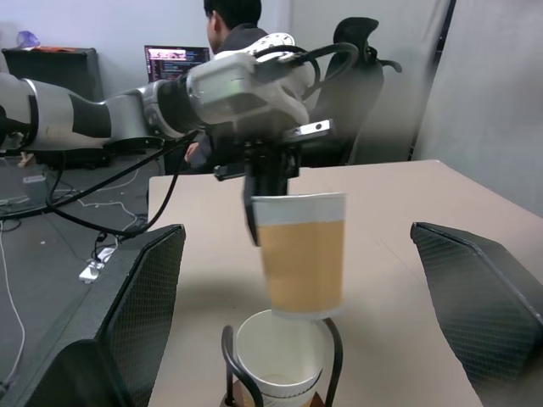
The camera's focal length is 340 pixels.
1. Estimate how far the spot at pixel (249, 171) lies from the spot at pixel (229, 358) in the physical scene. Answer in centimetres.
It's about 15.9 cm.
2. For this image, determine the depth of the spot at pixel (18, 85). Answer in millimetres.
Estimated at 285 mm.
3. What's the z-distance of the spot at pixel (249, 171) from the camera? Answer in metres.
0.312 m, roughly.
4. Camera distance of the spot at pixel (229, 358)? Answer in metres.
I'd say 0.234 m.
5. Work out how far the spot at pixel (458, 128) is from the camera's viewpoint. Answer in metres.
It's about 1.106 m away.
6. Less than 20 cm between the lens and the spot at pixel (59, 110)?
nope
